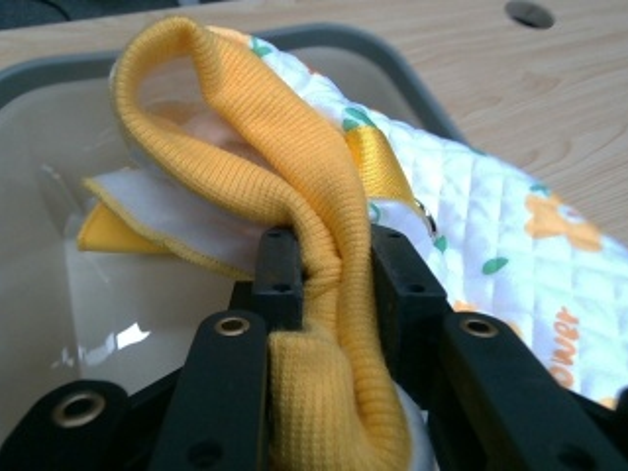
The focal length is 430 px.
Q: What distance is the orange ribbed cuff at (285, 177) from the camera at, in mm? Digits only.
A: 110
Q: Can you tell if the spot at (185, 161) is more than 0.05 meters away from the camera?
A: yes
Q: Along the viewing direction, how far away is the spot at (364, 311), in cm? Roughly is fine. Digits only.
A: 9
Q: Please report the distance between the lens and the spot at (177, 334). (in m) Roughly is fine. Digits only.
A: 0.21
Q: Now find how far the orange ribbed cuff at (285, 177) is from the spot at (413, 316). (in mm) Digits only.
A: 50
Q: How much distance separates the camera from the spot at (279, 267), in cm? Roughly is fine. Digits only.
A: 9
